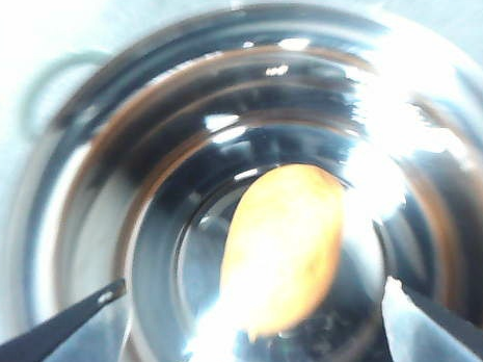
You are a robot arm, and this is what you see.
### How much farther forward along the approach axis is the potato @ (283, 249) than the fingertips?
8.4 cm.

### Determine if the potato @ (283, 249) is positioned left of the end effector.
No.

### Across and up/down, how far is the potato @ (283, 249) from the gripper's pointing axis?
1.3 cm to the right; 3.0 cm down.

